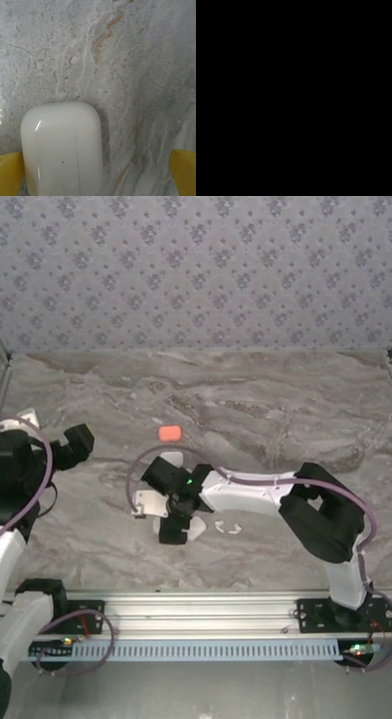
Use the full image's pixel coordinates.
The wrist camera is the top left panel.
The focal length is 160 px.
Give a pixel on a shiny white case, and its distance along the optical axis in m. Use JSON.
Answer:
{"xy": [61, 151], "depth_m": 0.083}

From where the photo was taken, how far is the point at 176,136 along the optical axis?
11.7cm

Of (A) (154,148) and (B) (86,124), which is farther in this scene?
(A) (154,148)

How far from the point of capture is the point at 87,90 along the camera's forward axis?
0.334ft

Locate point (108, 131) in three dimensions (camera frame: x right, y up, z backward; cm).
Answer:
(0.7, -2.2, -10.7)

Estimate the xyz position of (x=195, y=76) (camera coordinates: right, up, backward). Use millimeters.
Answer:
(69, 15, -114)

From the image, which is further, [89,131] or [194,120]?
[194,120]

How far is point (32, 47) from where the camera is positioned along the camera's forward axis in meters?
0.093

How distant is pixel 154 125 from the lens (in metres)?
0.113

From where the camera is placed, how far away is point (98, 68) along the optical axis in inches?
3.99

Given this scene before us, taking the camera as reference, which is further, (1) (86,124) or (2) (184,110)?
(2) (184,110)

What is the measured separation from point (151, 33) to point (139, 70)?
0.026 m

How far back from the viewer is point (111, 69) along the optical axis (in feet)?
0.337

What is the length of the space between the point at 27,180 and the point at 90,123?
4.8 cm

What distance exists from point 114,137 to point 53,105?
4.7cm

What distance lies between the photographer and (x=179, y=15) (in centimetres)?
10.6

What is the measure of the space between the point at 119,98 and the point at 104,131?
0.024 meters

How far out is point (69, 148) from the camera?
0.084 m
